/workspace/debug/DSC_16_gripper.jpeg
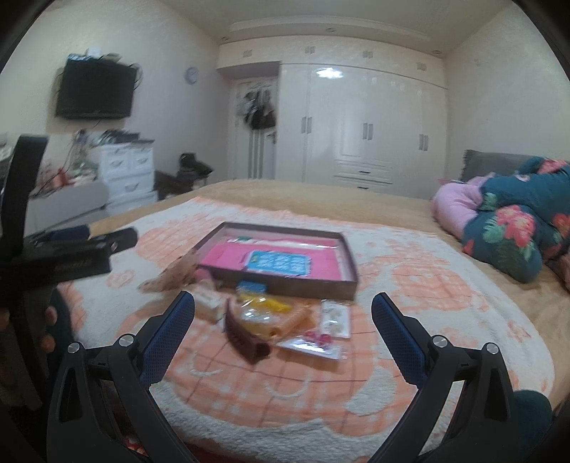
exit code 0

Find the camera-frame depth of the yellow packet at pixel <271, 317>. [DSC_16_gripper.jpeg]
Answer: 25.6 cm.
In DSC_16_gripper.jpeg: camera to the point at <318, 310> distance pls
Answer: About 31.3 cm from the camera.
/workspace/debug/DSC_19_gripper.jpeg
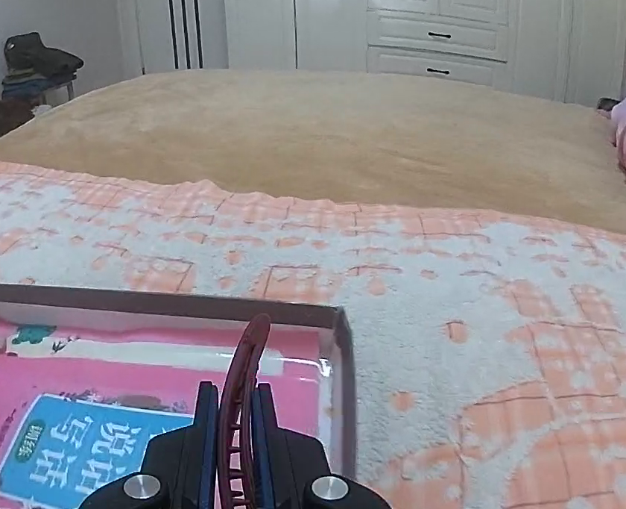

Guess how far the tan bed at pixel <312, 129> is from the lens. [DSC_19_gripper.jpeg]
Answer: It's roughly 83.4 cm from the lens.
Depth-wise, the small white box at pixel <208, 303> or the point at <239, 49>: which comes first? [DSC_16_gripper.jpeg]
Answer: The nearer one is the small white box at pixel <208, 303>.
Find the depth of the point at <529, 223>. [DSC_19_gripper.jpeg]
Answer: About 52.9 cm from the camera.
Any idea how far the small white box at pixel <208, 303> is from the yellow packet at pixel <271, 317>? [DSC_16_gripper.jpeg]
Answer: roughly 8.5 cm
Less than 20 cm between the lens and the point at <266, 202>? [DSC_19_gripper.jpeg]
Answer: No.
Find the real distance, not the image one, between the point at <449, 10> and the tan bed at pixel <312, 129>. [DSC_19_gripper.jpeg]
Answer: That's roughly 189.9 cm.
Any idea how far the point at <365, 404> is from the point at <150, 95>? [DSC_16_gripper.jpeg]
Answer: About 256.2 cm, straight-line.
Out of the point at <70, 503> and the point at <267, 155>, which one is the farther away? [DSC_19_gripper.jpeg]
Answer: The point at <267, 155> is the farther one.
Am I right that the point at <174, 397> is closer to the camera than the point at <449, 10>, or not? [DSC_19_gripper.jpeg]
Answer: Yes.
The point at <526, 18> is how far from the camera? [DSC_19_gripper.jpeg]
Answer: I'd say 211.0 cm.
